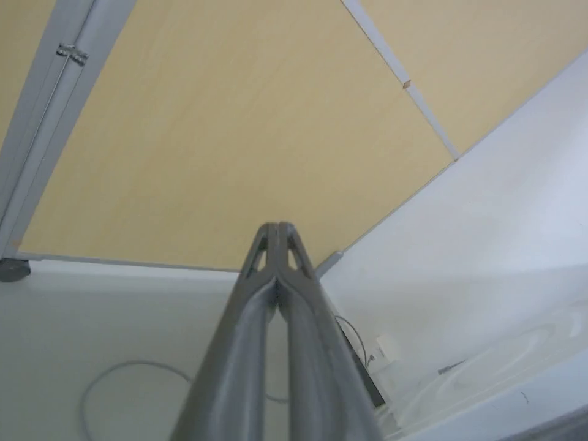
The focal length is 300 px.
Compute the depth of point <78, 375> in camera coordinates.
58.1 cm
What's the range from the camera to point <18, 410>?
48.0 cm
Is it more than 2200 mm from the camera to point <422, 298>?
No
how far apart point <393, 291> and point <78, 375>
98.8 cm
